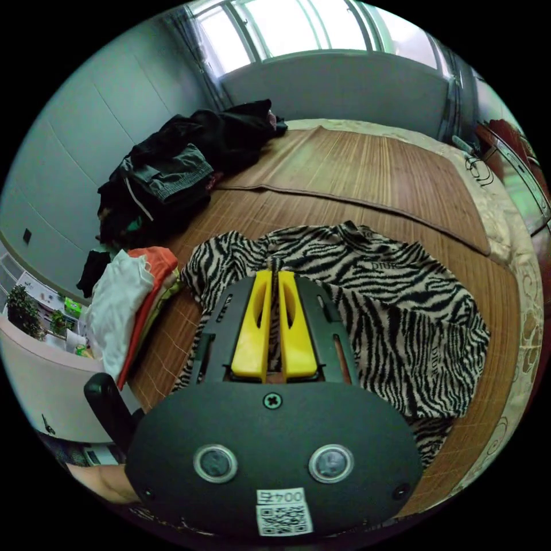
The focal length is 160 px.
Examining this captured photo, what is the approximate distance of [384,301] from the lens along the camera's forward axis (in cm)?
25.1

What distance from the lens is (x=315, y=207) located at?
0.386 m

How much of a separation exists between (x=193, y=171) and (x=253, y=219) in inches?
13.42

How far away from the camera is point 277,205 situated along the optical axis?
421 millimetres

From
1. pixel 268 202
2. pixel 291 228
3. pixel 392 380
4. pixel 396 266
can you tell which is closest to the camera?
pixel 392 380

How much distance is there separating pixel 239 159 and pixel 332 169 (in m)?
0.376

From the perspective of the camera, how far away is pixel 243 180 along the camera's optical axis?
52.9cm

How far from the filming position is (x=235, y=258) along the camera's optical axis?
34.0 centimetres

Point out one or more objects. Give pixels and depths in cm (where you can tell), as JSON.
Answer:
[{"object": "window", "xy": [310, 28]}, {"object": "mat", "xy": [368, 166], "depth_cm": 41.6}]

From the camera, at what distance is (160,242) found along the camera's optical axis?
0.518 meters

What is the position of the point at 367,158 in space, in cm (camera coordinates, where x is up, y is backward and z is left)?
(45.5, -43.9, -33.7)

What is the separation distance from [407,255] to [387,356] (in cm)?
20.6

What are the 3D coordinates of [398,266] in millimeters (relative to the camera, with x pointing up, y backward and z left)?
(29, -266, -241)

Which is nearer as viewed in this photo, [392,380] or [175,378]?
[392,380]

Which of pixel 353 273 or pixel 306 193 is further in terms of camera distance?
pixel 306 193

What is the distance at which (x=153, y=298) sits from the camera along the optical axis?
329mm

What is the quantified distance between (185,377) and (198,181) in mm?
608

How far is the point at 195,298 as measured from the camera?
0.346m
